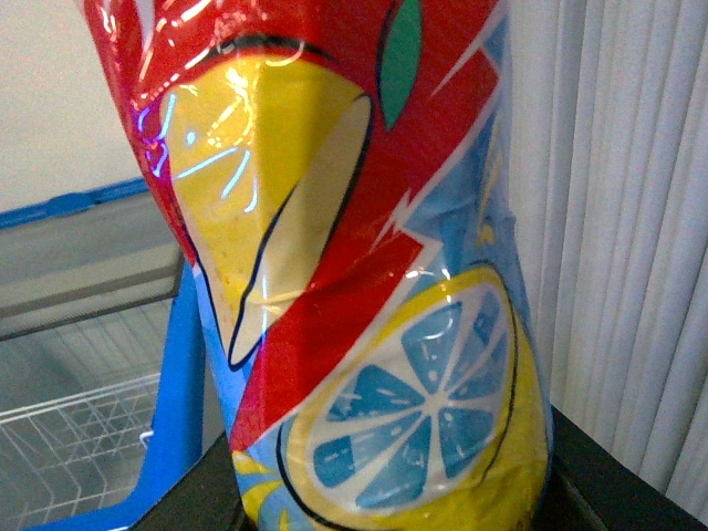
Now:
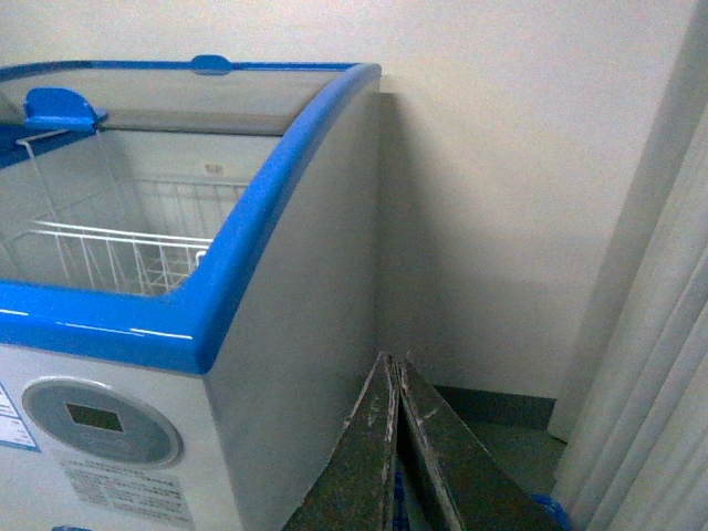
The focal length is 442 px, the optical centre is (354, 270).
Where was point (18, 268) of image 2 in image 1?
out of view
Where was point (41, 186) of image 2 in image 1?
out of view
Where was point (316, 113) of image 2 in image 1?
hidden
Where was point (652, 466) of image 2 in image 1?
hidden
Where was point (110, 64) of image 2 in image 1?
out of view
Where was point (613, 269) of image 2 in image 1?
hidden
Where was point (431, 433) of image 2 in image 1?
on the gripper
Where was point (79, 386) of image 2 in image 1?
out of view
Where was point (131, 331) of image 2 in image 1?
out of view
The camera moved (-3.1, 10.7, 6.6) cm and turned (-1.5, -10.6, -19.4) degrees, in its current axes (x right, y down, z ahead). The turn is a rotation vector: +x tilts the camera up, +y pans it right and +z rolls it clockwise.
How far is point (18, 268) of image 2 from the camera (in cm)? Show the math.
In image 1: out of view, so can't triangulate
Depth ≈ 57.0 cm
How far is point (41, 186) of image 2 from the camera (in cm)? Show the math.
In image 1: out of view, so can't triangulate
Depth ≈ 60.5 cm
